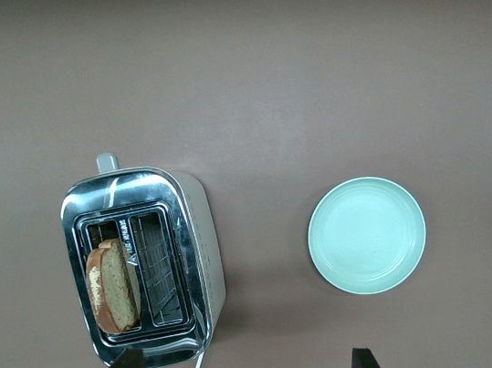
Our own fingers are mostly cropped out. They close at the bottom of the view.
Prompt: The toaster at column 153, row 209 — how much sideways and how much up or down to line up? [cm]
Response: Left by 12.8 cm, up by 5.6 cm.

Prompt: how far ahead along the gripper direction is the toaster
[cm]
Response: Approximately 25.7 cm.

